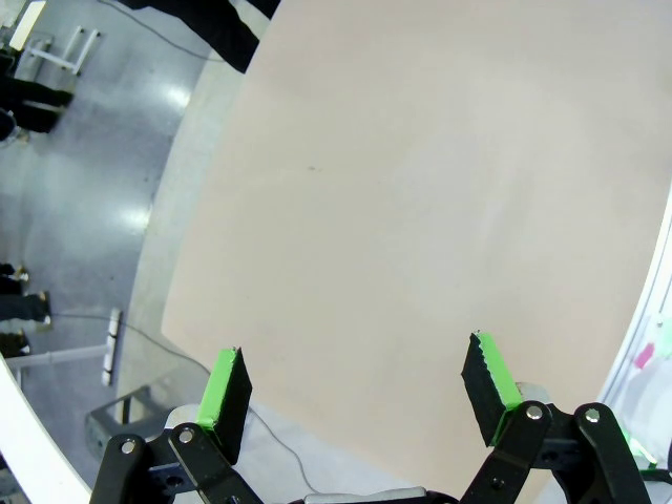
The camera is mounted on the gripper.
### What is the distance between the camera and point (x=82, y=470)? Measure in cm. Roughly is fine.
220 centimetres or so.

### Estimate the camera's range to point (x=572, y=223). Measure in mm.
About 364 millimetres from the camera.

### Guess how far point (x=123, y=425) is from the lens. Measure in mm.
1482 millimetres, roughly.

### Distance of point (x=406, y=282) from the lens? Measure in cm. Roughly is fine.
That's 43 centimetres.

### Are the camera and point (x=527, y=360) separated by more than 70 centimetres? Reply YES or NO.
NO

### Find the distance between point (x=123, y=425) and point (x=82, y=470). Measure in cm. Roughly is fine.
Somewhere around 152 centimetres.

